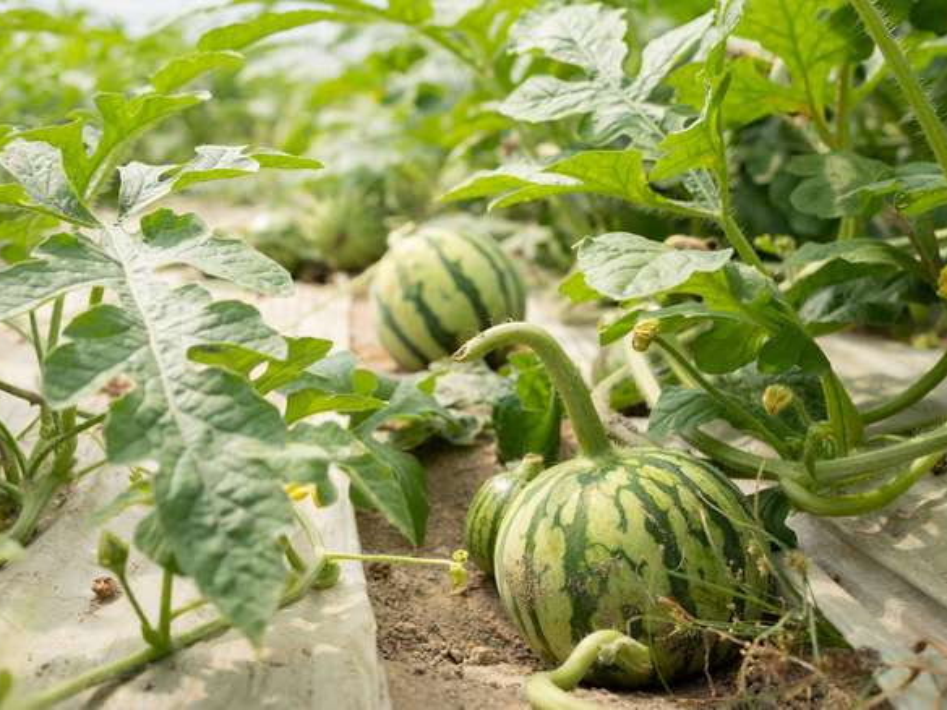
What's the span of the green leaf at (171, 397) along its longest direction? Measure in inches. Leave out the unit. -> 7.0
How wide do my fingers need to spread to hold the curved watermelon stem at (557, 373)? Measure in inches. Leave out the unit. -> 0.6
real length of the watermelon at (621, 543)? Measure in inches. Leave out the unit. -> 8.1
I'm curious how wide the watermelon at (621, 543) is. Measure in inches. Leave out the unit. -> 5.2
